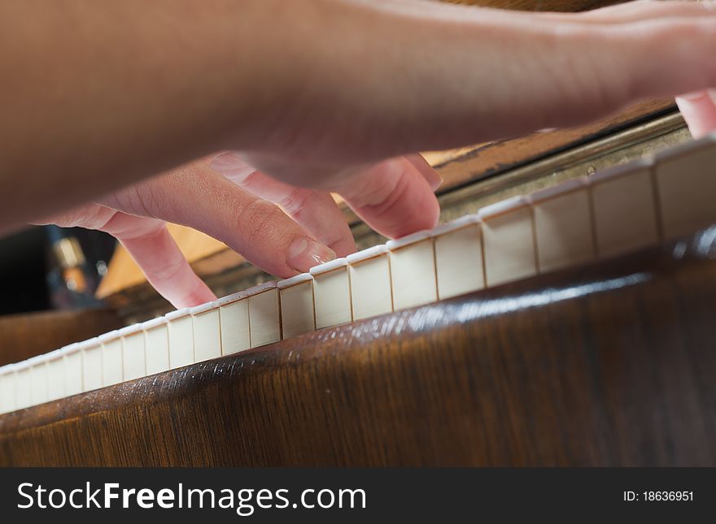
Q: distance from camera to the spot at pixel column 588, row 341?
a: 47 cm
b: 86 cm
c: 26 cm
A: c
Q: Quick one: depth of the white piano key at column 624, row 209?
a: 27 cm
b: 15 cm
A: a
Q: How far is the spot at pixel column 199, row 140 from where the picture was taken?
a: 12 cm
b: 26 cm
A: b
Q: Depth of the spot at pixel column 632, row 42 from the viewer?
a: 27 cm
b: 57 cm
c: 13 cm
A: a
Q: Estimate the distance between the camera and the spot at pixel column 301, row 27.
a: 26 cm
b: 43 cm
A: a
